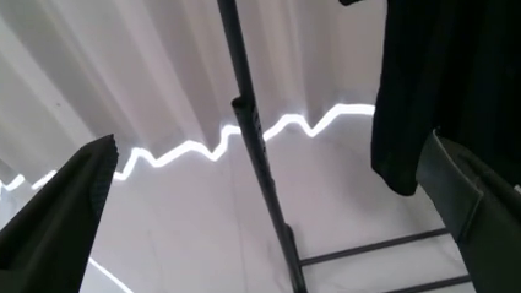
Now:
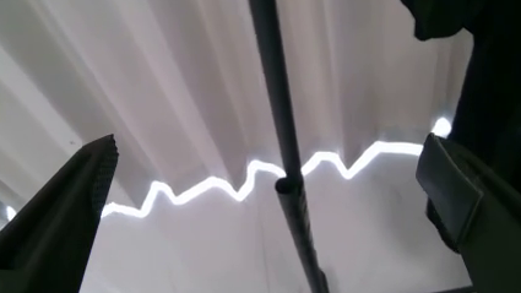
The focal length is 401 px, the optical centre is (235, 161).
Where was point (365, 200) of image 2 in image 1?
[329, 163]
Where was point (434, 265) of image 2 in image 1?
[389, 216]
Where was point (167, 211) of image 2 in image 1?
[146, 174]
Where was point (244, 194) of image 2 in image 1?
[218, 155]
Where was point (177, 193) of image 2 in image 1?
[156, 156]
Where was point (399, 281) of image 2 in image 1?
[357, 231]
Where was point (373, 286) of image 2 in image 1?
[334, 236]
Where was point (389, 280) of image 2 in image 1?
[348, 231]
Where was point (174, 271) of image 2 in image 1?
[153, 230]
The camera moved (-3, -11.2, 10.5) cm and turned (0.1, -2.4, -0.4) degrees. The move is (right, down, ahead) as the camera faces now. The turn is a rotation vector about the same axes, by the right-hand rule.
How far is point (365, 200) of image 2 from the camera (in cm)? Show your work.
Match in image 1: (329, 163)
Lens distortion: small
With the camera's turn undone = (329, 163) rotated by (-0.1, 2.4, 0.4) degrees = (347, 164)
Disparity in y = 164 - 200 = -36 px
Pixels from centre = 164 - 161 = 3 px
Depth = (focal length · move down - pixels from centre · move ahead) / disparity = (401 · (-11.2) - 3 · 10.5) / (-36) = (-4491.2 - 31.5) / (-36) = -4522.7 / (-36) = 125.6 cm
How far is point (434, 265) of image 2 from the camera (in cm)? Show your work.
Match in image 1: (389, 216)
Lens distortion: small
With the camera's turn undone = (389, 216) rotated by (-0.1, 2.4, 0.4) degrees = (408, 219)
Disparity in y = 219 - 265 = -46 px
Pixels from centre = 219 - 161 = 58 px
Depth = (focal length · move down - pixels from centre · move ahead) / disparity = (401 · (-11.2) - 58 · 10.5) / (-46) = (-4491.2 - 609) / (-46) = -5100.2 / (-46) = 110.9 cm
